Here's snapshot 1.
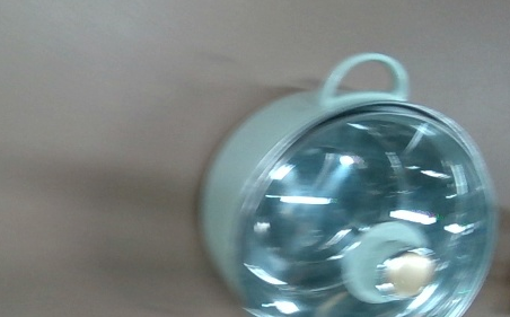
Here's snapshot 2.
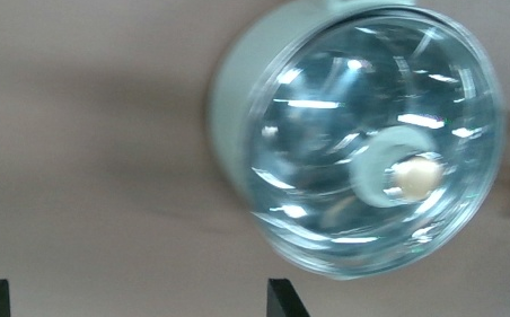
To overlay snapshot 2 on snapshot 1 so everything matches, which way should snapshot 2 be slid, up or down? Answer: Down.
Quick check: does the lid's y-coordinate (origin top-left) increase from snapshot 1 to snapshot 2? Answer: No.
